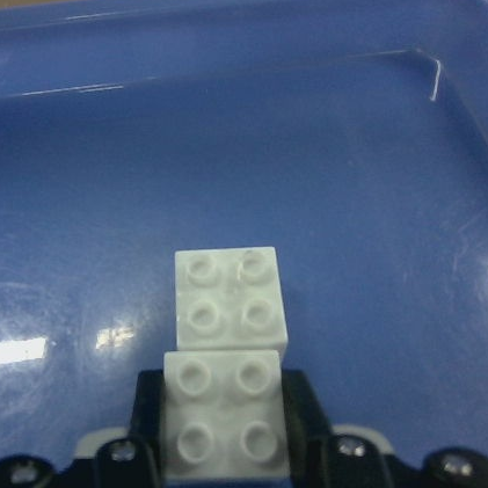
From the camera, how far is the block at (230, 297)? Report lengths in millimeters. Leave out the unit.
163
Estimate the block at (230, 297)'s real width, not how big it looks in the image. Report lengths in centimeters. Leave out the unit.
3.2
